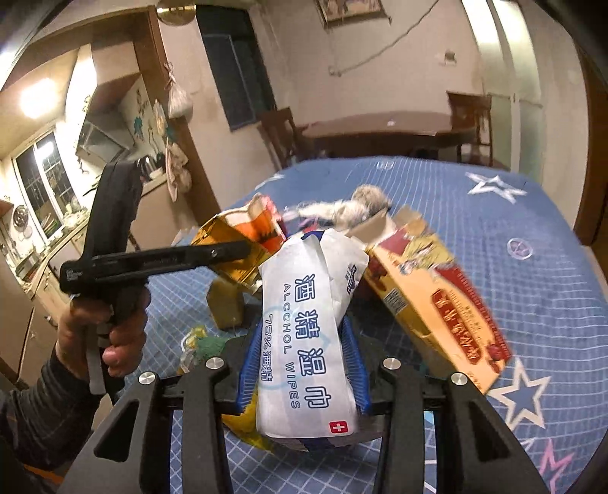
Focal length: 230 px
Prompt: What distance is there between pixel (151, 216) and pixel (304, 404) in meters? A rough figure will do. Answer in a sentence.
Response: Going straight from pixel (151, 216) to pixel (304, 404) covers 2.0 m.

Prompt: What distance is there between pixel (279, 144) and pixel (240, 161) in meters? A rough figure will do. Answer in a sentence.
Response: Going straight from pixel (279, 144) to pixel (240, 161) covers 0.5 m.

Prompt: What distance is there between pixel (295, 268) and pixel (143, 129) in meters? A rough figure will do. Answer in a sentence.
Response: Going straight from pixel (295, 268) to pixel (143, 129) covers 2.4 m.

Prompt: Tell me which of pixel (304, 404) and pixel (151, 216) sits nearer to the lens. Answer in a sentence.
Response: Out of pixel (304, 404) and pixel (151, 216), closest to the camera is pixel (304, 404).

Prompt: How much deeper does pixel (240, 161) sit in the image than pixel (295, 268) in meters? A rough figure will do. Answer in a sentence.
Response: Taking pixel (295, 268) as the reference, pixel (240, 161) is farther away by 1.9 m.

Prompt: Camera-to-pixel (143, 129) range in meters? A rough figure will do. Answer in a sentence.
Response: The z-distance from the camera to pixel (143, 129) is 1.5 m.

Prompt: Report the depth value at pixel (279, 144). Report lengths in meters. A rough figure will do. Answer in a sentence.
Response: The estimated depth of pixel (279, 144) from the camera is 2.2 m.

Prompt: does the camera sit more than 0.08 m from pixel (265, 269)
Response: yes

